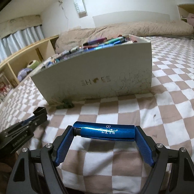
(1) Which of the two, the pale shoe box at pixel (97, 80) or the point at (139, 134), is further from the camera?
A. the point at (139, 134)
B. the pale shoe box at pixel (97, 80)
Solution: B.
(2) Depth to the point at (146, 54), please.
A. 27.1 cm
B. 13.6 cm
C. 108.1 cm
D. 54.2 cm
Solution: B.
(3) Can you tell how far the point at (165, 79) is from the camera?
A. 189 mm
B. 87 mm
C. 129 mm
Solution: A.
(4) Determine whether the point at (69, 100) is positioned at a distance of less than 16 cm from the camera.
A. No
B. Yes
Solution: A.
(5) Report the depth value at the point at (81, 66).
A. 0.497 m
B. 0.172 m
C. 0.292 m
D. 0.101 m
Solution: B.
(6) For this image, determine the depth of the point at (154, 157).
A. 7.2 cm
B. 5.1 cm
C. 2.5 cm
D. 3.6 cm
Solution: B.
